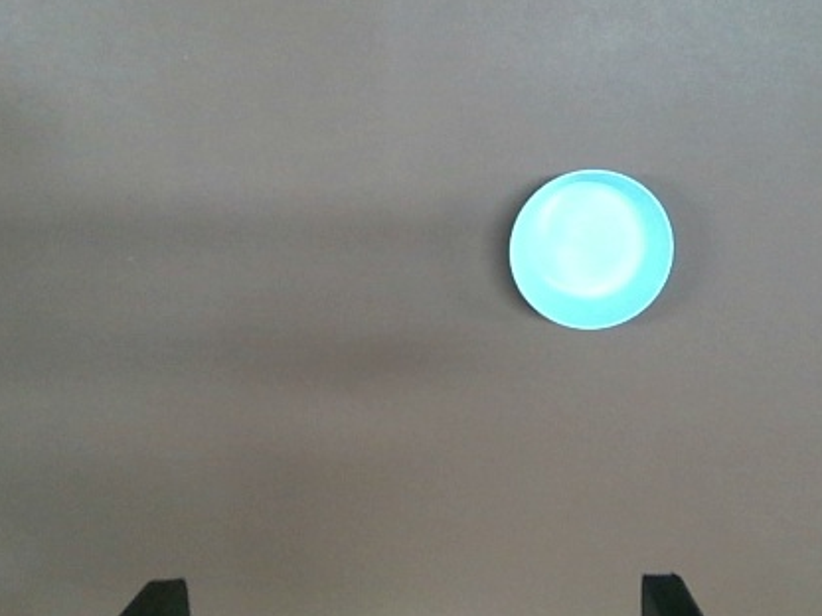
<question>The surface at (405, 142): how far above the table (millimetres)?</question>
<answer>Its height is 0 mm.</answer>
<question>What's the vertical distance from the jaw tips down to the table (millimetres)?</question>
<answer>The drop is 465 mm.</answer>
